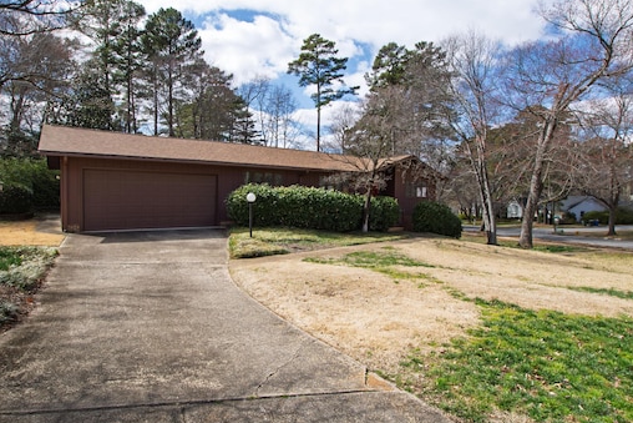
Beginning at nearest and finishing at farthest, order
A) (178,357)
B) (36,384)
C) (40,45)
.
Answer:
(36,384) < (178,357) < (40,45)

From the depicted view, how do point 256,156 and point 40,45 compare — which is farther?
point 256,156

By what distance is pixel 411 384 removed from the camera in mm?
3209

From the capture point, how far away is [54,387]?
2.80 metres

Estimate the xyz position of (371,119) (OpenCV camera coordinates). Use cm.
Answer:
(213, -359, 1513)

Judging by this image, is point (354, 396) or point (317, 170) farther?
point (317, 170)

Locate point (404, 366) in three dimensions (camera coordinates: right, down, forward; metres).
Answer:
(0.78, 1.38, 3.55)

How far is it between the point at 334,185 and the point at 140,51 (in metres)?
19.3

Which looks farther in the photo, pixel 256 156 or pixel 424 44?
pixel 424 44

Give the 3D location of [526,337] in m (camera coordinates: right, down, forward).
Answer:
(2.30, 1.38, 4.40)

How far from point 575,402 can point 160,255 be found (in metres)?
8.14

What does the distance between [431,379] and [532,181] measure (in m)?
17.6

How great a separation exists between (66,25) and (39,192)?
14.3 meters

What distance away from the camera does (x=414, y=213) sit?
1863 centimetres

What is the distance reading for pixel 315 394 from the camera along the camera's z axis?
2944 mm

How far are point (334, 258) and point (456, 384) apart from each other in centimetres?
658

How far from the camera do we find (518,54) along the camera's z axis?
1726 centimetres

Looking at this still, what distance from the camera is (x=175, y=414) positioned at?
256cm

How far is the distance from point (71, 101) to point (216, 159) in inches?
298

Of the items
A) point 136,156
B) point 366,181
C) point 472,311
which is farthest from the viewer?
point 366,181

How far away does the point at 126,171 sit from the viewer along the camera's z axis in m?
12.9

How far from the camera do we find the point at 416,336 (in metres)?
4.29

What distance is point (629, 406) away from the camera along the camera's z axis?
3008 mm
